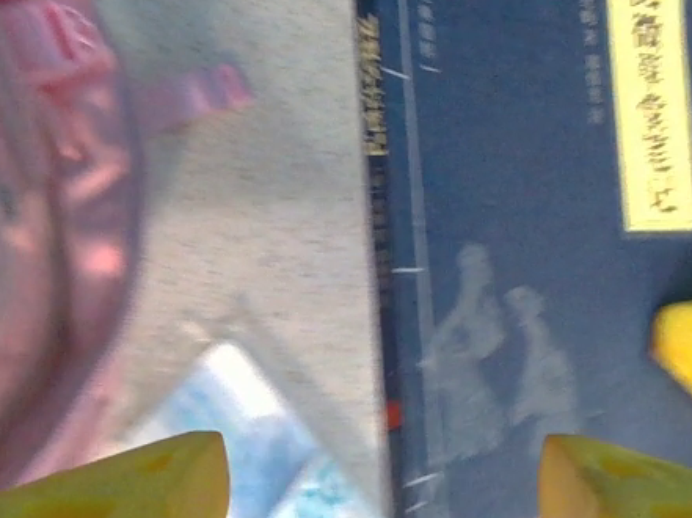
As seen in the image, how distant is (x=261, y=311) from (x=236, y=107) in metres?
0.125

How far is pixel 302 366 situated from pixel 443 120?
23.5 cm

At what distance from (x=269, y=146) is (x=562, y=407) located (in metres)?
0.266

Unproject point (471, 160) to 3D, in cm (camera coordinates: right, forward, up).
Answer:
(3.3, 16.1, 2.6)

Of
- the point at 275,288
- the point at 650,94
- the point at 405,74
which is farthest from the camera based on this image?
the point at 275,288

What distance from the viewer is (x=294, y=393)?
35.7cm

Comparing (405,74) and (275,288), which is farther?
(275,288)

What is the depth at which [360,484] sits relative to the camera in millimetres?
373

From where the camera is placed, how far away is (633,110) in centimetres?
18.5

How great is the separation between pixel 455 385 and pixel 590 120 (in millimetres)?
91

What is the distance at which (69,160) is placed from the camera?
9.89 inches

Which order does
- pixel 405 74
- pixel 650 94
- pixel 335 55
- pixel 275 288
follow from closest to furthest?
pixel 405 74, pixel 650 94, pixel 275 288, pixel 335 55

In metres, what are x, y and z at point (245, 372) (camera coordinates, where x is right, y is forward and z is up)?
(-0.054, 0.337, -0.062)

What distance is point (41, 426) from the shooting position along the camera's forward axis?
0.208 m

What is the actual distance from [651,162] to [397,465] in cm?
12.4

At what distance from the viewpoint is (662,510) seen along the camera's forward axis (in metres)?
0.068

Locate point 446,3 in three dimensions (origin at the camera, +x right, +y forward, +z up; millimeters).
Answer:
(27, 161, 68)

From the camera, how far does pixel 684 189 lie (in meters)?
0.191

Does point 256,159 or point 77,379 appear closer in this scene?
point 77,379

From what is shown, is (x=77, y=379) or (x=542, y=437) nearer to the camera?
(x=542, y=437)

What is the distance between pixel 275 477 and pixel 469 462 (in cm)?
20.4

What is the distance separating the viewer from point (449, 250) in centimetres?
15.5

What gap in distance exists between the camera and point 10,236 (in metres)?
0.212
